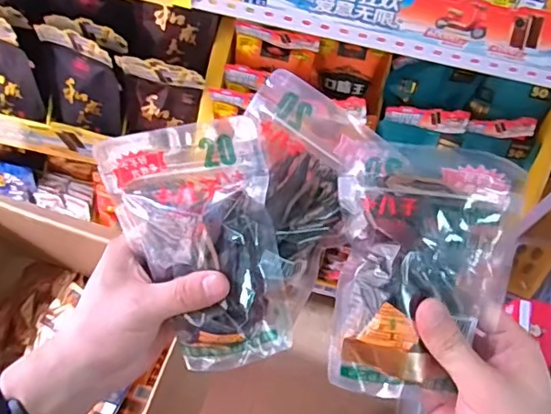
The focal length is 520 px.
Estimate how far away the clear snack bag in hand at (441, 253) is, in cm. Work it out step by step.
Edges: (394, 142), (394, 398)
Physical size: about 16.4 cm
Apparent size = 398 - 142 = 256 px
Distance from the camera = focal length * physical size / apparent size = 520 * 16.4 / 256 = 33.3 cm
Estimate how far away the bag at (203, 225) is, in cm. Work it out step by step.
Edges: (172, 127), (231, 368)
Physical size: about 16.8 cm
Apparent size = sqrt((231 - 172)^2 + (368 - 127)^2) = 248 px
Distance from the camera = focal length * physical size / apparent size = 520 * 16.8 / 248 = 35.2 cm
